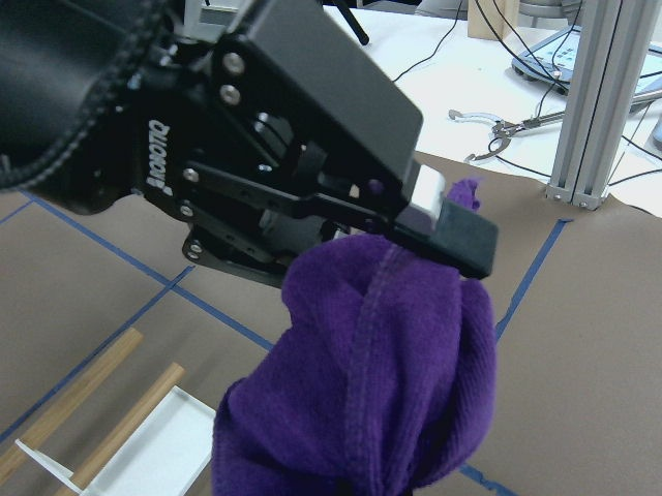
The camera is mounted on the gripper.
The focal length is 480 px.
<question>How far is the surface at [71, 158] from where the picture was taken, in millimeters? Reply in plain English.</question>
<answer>From the lens, the surface at [71, 158] is about 145 mm away.</answer>
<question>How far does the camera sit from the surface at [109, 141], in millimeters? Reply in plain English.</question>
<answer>The camera sees the surface at [109, 141] at a depth of 158 mm.</answer>
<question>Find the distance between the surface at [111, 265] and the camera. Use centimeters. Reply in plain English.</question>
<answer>From the lens, the surface at [111, 265] is about 70.7 cm away.</answer>
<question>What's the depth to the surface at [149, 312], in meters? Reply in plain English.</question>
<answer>The surface at [149, 312] lies at roughly 0.630 m from the camera.</answer>
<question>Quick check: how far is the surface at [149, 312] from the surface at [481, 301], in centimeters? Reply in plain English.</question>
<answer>A straight line from the surface at [149, 312] to the surface at [481, 301] would be 55.0 cm long.</answer>
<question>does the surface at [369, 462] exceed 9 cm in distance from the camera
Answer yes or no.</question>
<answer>Yes</answer>
